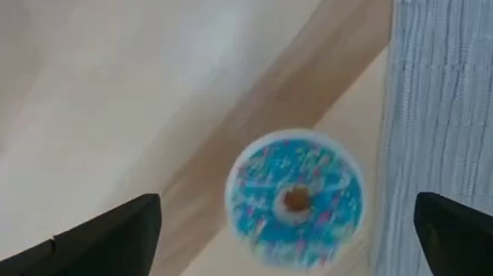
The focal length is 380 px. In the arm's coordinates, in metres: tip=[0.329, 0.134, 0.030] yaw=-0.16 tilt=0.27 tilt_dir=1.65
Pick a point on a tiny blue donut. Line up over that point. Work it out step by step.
Tiny blue donut: pixel (295, 198)
Spot straight below the gripper: (290, 195)
Offset right in the picture ≈ 0.002 m
Offset up in the picture ≈ -0.001 m
Picture right, in the arm's axes = (cos(yaw), sin(yaw)) = (cos(-0.16), sin(-0.16)) = (0.987, -0.159)
Picture up, in the arm's axes = (-sin(yaw), cos(yaw)) = (0.159, 0.987)
Move = offset right × picture right + offset up × picture up = 0.002 × (0.987, -0.159) + (-0.001) × (0.159, 0.987) = (0.002, -0.001) m
Goal = tip + move = (0.329, 0.134) + (0.002, -0.001) = (0.331, 0.133) m
Length of the move = √(0.002² + (-0.001)²) = 0.002 m
Lined up before the move (within 0.02 m)? 0.002 < 0.02, so yes
